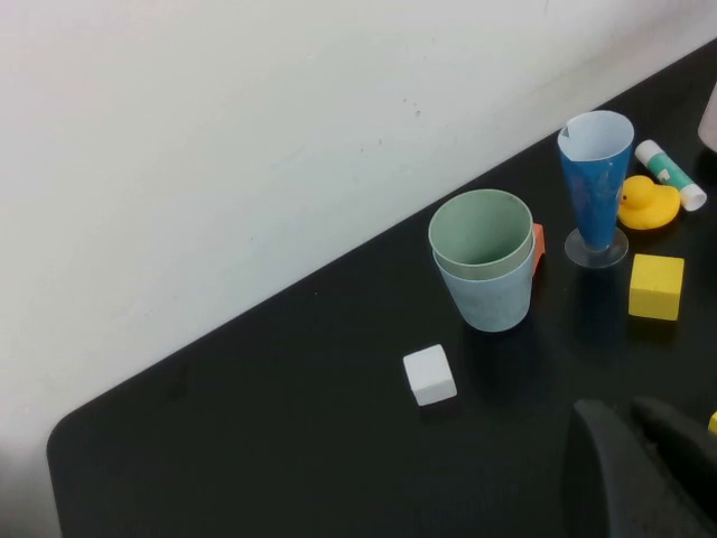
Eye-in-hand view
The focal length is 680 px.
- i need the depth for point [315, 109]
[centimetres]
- 58.2 cm.
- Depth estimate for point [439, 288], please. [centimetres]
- 63.8 cm.
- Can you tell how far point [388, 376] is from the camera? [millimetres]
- 589 mm.
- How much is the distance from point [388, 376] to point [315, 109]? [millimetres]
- 237 mm.
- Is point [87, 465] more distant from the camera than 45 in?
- No.
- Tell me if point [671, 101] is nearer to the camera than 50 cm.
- No.
